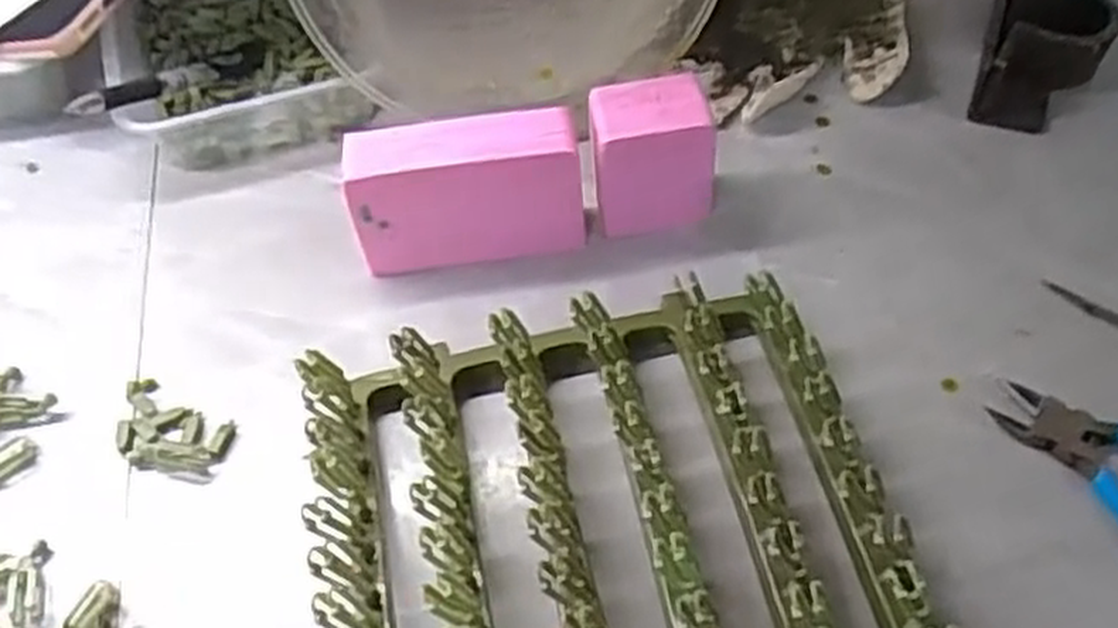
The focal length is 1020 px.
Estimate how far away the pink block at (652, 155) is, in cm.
49.7
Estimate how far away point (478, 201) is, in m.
0.48
